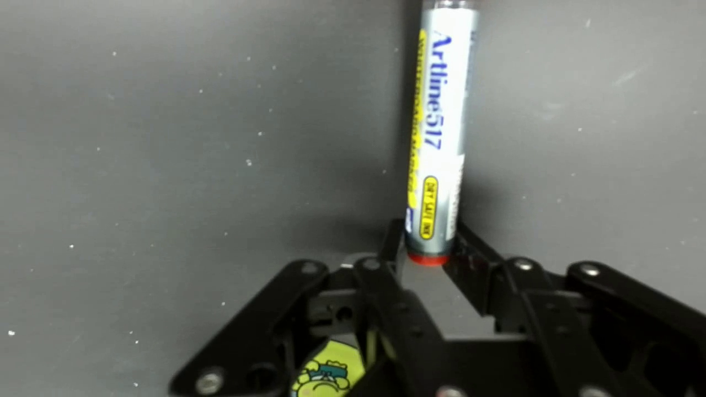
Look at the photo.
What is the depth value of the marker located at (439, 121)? about 0.136 m
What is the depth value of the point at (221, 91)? about 0.148 m
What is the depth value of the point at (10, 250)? about 0.173 m
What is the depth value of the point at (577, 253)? about 0.180 m
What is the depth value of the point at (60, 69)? about 0.144 m
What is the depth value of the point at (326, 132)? about 0.155 m
